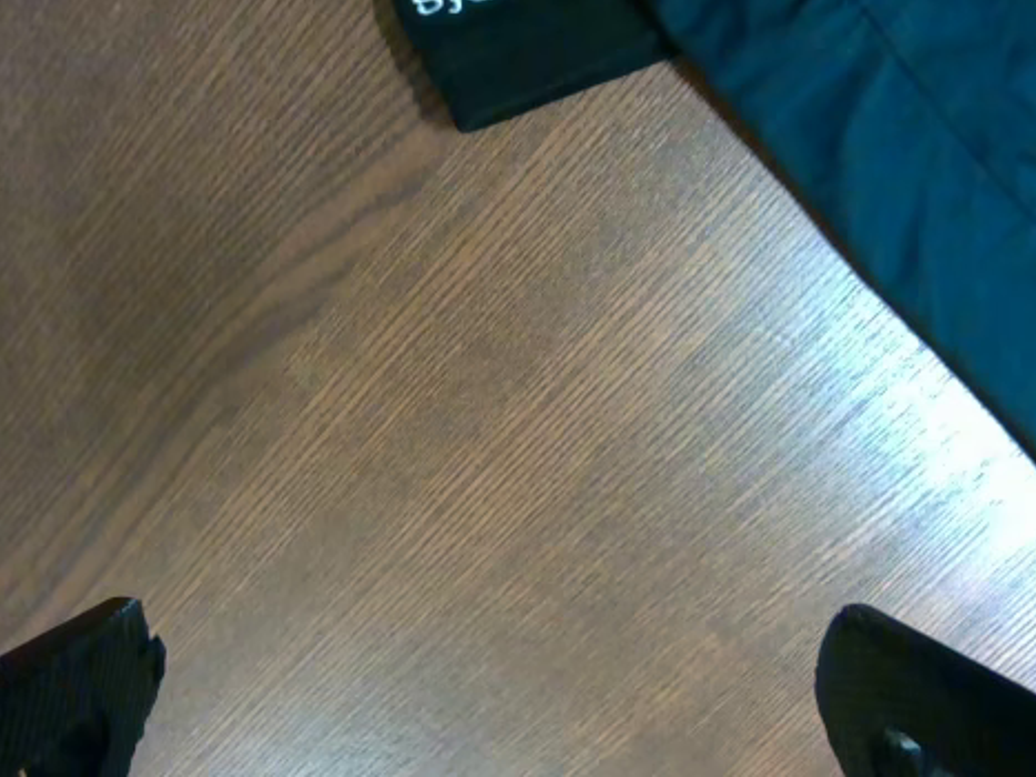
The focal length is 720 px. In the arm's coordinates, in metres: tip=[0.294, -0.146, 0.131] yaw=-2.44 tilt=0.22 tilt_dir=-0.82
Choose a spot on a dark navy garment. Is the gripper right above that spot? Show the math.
Dark navy garment: at (968, 109)
Going straight down, the gripper lands at: (493, 391)
Offset right in the picture ≈ 0.142 m
Offset up in the picture ≈ 0.087 m
Picture right, in the arm's axes = (cos(yaw), sin(yaw)) = (cos(-2.44), sin(-2.44)) = (-0.764, -0.645)
Picture up, in the arm's axes = (-sin(yaw), cos(yaw)) = (0.645, -0.764)
Move = offset right × picture right + offset up × picture up = 0.142 × (-0.764, -0.645) + 0.087 × (0.645, -0.764) = (-0.052, -0.158) m
Goal = tip + move = (0.294, -0.146) + (-0.052, -0.158) = (0.242, -0.304) m
Distance to move = √((-0.052)² + (-0.158)²) = 0.166 m
Lined up (within 0.02 m)? 0.166 ≥ 0.02, so no
